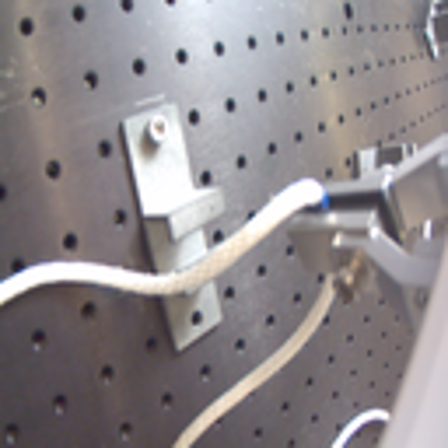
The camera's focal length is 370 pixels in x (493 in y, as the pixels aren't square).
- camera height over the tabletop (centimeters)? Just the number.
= 15.9
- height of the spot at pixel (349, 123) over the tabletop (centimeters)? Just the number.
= 0.0
